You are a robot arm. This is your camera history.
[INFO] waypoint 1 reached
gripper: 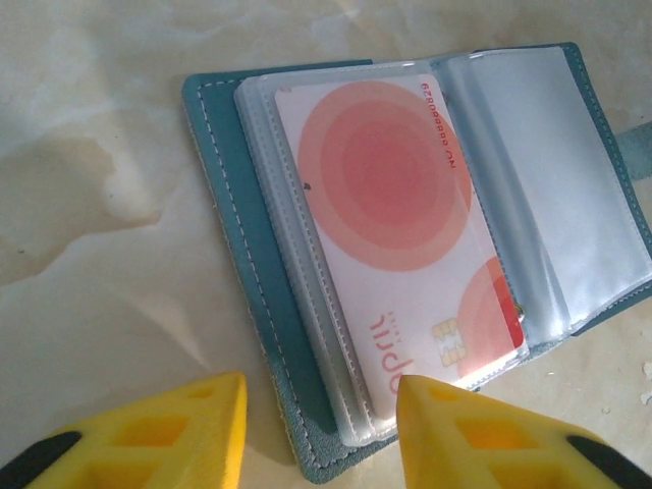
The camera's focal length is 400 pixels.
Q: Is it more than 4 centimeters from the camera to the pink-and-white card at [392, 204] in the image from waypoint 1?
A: Yes.
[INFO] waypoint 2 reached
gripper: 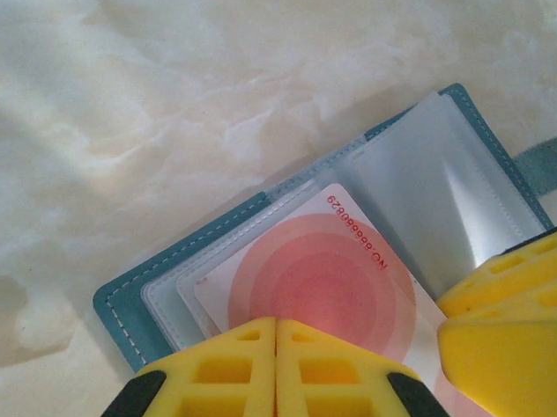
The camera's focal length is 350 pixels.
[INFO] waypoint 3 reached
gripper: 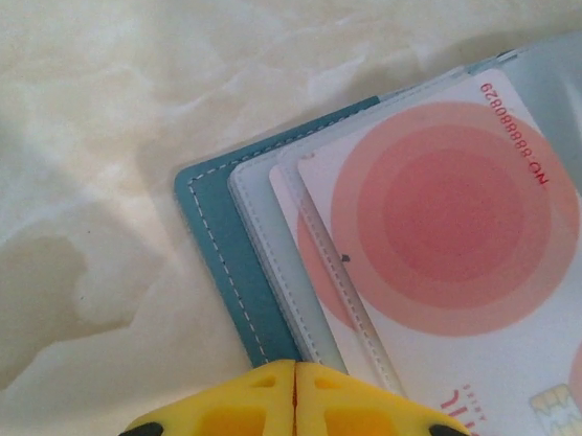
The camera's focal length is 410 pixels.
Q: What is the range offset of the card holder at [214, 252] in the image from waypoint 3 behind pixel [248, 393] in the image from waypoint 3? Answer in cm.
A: Around 2.4 centimeters, I think.
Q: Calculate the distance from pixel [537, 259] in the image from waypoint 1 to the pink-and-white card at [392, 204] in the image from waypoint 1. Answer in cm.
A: The distance is about 5.4 centimeters.
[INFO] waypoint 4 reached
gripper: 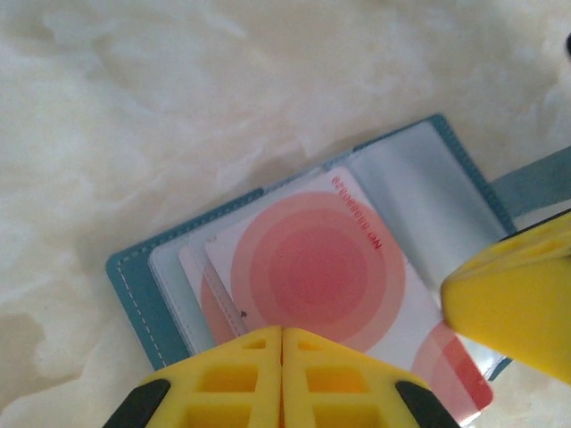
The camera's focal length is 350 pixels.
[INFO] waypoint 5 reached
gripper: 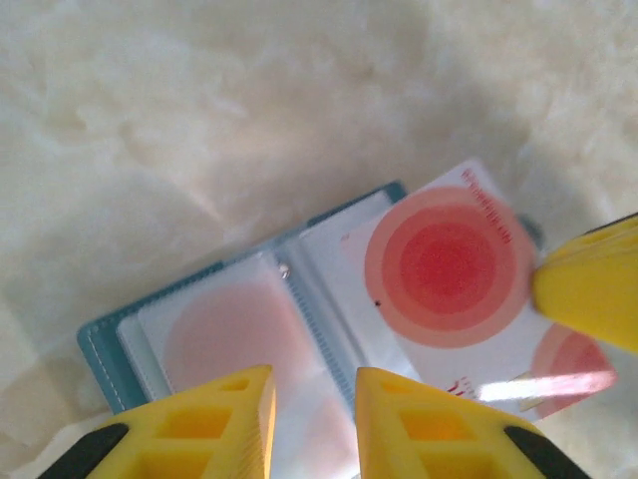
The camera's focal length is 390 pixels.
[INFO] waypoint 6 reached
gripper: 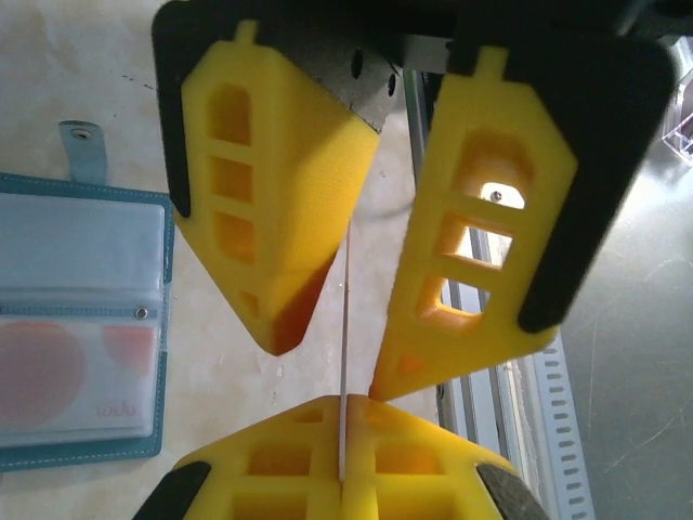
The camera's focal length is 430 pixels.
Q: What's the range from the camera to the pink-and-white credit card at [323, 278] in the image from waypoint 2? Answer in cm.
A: Roughly 10.4 centimeters.
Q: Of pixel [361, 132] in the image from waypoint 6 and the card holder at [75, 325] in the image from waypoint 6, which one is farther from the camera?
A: The card holder at [75, 325] in the image from waypoint 6 is further.
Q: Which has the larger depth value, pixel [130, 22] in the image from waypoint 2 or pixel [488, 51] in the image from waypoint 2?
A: Pixel [488, 51] in the image from waypoint 2 is deeper.
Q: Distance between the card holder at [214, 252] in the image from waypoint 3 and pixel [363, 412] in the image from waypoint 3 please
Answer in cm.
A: Best guess: 4.8 centimeters.
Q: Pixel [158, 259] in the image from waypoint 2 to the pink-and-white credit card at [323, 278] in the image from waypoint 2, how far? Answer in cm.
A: Estimated: 4.9 centimeters.
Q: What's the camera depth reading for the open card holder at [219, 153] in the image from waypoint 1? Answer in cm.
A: Maybe 9.8 centimeters.
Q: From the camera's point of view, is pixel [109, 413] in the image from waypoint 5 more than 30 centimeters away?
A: No.
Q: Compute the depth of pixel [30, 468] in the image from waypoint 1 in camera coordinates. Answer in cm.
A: Looks like 5.5 centimeters.
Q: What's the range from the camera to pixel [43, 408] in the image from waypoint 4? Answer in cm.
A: The depth is 9.8 centimeters.
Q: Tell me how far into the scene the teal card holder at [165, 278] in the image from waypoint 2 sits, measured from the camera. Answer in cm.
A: 9.8 centimeters, roughly.
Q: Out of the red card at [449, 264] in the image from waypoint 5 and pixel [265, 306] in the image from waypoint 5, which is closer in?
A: Going with the red card at [449, 264] in the image from waypoint 5.
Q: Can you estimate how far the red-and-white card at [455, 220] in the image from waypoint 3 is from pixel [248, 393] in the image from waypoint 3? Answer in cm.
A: About 5.9 centimeters apart.
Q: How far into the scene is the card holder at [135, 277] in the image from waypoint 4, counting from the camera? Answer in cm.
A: It's roughly 10.8 centimeters from the lens.
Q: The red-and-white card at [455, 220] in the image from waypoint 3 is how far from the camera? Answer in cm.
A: 9.4 centimeters from the camera.
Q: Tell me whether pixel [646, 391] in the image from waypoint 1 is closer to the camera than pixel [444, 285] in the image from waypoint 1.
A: No.
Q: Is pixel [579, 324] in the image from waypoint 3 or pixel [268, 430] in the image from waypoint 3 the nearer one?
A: Pixel [268, 430] in the image from waypoint 3.
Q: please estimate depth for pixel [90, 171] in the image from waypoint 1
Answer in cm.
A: Roughly 9.2 centimeters from the viewpoint.
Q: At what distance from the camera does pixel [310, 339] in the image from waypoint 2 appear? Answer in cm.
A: Somewhere near 7.8 centimeters.
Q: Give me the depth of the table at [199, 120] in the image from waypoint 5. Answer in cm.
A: I'd estimate 17.9 centimeters.
